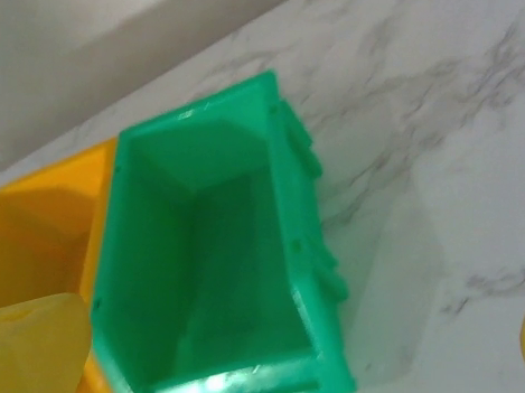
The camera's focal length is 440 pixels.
In a straight line, how far is the orange bin at x=35, y=226 from the fingertips?

0.323 metres

